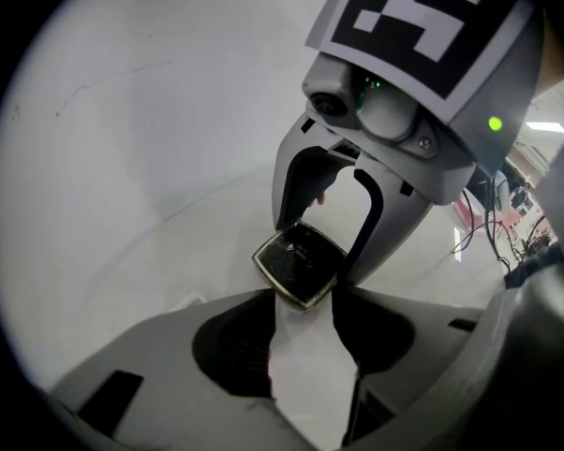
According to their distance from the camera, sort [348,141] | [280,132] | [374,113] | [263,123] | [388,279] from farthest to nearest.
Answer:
1. [280,132]
2. [263,123]
3. [388,279]
4. [348,141]
5. [374,113]

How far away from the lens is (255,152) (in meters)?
0.214

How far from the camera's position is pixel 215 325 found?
0.039 meters

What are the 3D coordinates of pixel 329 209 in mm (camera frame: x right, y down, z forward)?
(62, -21, 176)

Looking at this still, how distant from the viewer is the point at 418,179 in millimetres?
58

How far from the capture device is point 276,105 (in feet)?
0.593

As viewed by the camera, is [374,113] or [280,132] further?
[280,132]

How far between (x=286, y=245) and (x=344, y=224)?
85mm

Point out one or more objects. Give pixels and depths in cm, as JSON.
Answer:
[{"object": "compact", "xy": [299, 268], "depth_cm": 10.6}]

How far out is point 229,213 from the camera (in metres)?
0.166

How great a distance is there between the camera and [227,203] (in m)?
0.177

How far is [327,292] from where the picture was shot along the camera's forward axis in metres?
0.097

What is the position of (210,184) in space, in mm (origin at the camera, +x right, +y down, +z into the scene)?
(-107, -60, 195)

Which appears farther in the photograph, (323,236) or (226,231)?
(226,231)

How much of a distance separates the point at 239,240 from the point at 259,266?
0.046m

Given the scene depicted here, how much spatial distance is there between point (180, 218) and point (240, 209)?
79mm

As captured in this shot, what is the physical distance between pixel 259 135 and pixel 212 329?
9.44 inches

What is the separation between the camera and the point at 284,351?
83 millimetres
